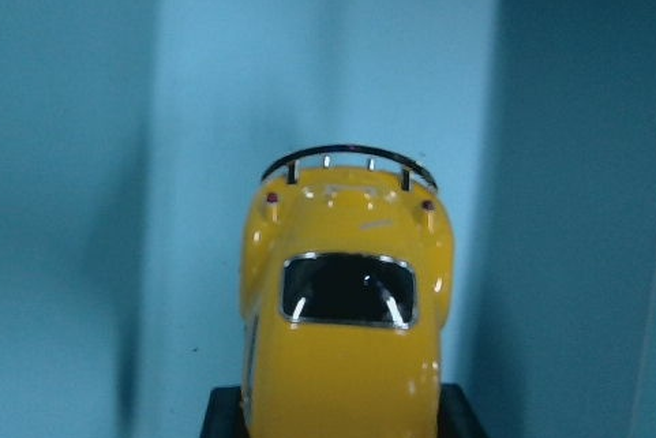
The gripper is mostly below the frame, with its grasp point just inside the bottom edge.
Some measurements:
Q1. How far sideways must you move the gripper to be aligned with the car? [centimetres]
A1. Should be 0.1 cm right.

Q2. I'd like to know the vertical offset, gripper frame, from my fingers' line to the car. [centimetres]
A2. 5.1 cm up.

